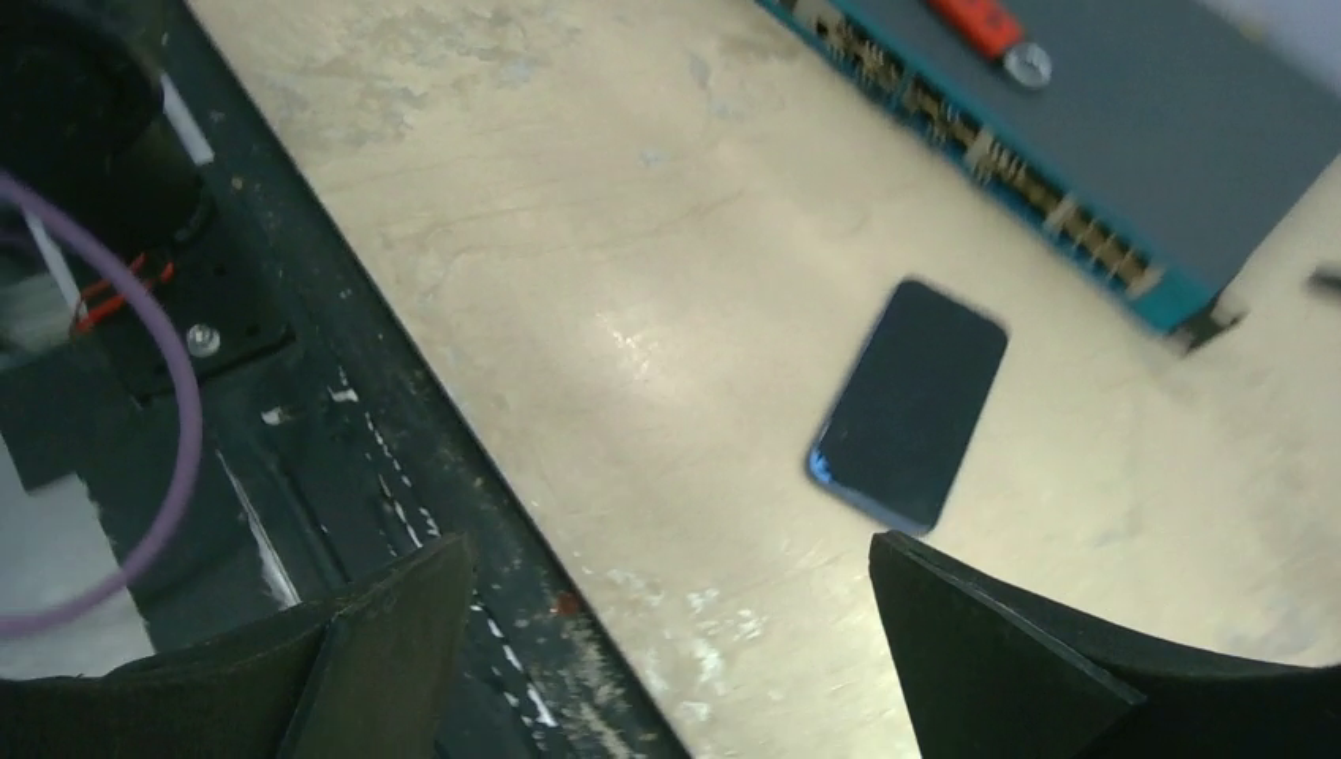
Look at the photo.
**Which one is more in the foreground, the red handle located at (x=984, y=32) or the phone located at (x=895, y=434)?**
The phone.

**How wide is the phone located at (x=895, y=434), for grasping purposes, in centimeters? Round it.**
7 cm.

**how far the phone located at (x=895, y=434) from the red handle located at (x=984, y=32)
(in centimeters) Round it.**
29 cm.

